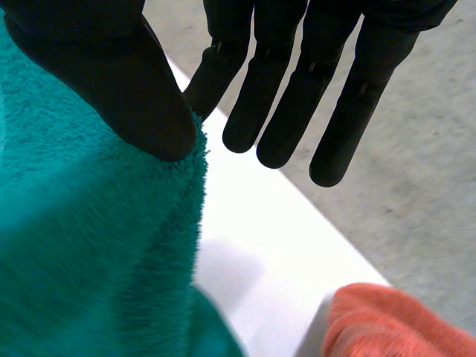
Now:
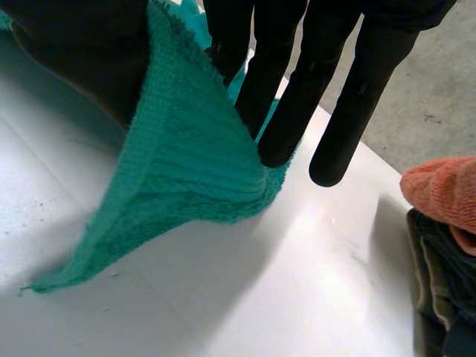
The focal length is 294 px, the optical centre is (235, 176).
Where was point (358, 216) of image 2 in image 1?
[290, 327]
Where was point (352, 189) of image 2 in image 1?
[295, 294]
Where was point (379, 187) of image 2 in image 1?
[327, 286]
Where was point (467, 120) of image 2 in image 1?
[421, 219]
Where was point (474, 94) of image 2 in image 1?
[426, 197]
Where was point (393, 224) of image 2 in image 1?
[325, 331]
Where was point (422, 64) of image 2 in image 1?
[383, 164]
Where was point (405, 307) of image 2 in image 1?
out of view
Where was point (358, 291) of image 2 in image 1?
out of view
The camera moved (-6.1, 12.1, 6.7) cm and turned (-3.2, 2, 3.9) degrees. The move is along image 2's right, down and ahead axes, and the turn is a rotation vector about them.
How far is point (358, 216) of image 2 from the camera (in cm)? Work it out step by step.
Same point in image 1: (290, 327)
Lens distortion: small
Without the rotation = (290, 327) rotated by (3.2, -2, -3.9) degrees = (287, 302)
Shift in y = 302 - 216 = 86 px
Pixels from centre = 302 - 176 = 126 px
Depth = (focal length × move down - pixels from centre × move ahead) / shift = (294 × 12.1 - 126 × 6.7) / 86 = (3557.4 - 844.2) / 86 = 2713.2 / 86 = 31.5 cm
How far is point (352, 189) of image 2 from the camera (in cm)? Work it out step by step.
Same point in image 1: (295, 294)
Lens distortion: small
Without the rotation = (295, 294) rotated by (3.2, -2, -3.9) degrees = (290, 271)
Shift in y = 271 - 189 = 82 px
Pixels from centre = 271 - 176 = 95 px
Depth = (focal length × move down - pixels from centre × move ahead) / shift = (294 × 12.1 - 95 × 6.7) / 82 = (3557.4 - 636.5) / 82 = 2920.9 / 82 = 35.6 cm
